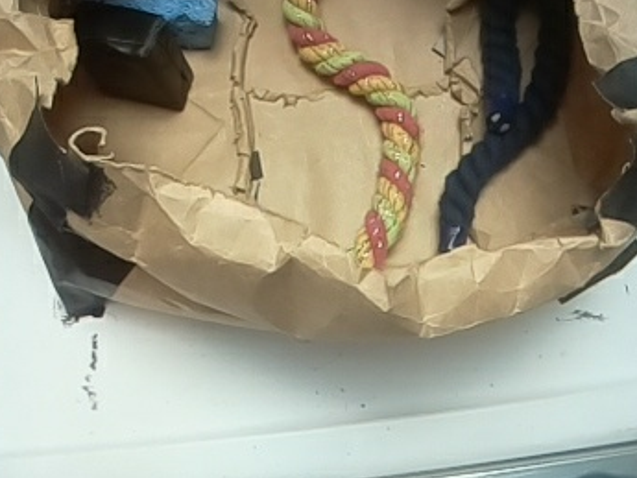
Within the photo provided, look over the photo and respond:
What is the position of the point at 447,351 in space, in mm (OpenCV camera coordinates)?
(63, 54, 293)

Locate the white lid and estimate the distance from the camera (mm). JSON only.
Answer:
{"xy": [348, 392], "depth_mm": 289}

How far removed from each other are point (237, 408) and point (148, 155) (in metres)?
0.14

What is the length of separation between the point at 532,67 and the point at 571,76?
0.02 m

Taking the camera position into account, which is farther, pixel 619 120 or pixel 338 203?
pixel 338 203

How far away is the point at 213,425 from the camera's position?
285 mm

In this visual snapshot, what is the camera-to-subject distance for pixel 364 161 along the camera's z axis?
0.31 m

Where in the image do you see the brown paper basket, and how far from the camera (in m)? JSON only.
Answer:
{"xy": [202, 244], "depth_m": 0.190}

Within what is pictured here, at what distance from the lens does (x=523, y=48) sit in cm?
31.9

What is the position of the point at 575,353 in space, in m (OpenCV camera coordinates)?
(0.125, 0.055, 0.294)

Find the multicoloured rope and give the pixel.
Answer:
(366, 95)

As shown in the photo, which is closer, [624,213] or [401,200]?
[624,213]

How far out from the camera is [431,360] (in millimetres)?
292

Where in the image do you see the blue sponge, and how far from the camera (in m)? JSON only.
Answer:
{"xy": [167, 6], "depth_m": 0.299}

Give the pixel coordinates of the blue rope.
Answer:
(512,95)

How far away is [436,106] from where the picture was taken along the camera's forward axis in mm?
320

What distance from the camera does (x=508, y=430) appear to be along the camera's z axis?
286mm

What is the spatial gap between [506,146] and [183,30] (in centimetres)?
16.7

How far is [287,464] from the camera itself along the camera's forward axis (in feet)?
0.92

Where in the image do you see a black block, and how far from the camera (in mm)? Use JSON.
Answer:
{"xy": [135, 59], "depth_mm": 279}

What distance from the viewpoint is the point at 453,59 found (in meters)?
0.32

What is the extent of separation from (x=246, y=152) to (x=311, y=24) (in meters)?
0.07
